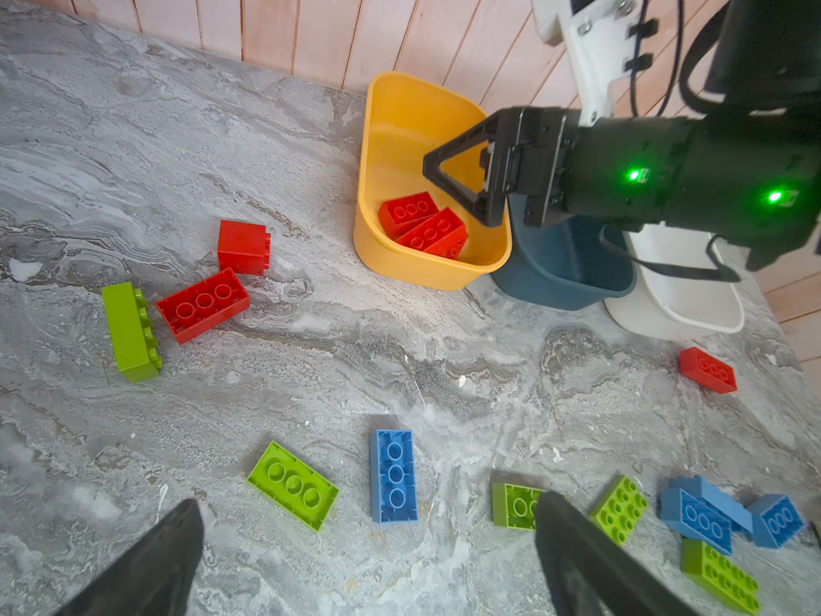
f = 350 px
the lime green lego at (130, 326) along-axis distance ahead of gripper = 0.16 m
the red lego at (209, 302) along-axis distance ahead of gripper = 0.20 m
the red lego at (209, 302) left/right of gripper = left
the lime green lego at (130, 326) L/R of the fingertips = left
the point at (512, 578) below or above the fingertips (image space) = below
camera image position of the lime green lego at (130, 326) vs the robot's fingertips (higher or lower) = higher
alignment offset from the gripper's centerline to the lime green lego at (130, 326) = 0.17 m left and 0.03 m down
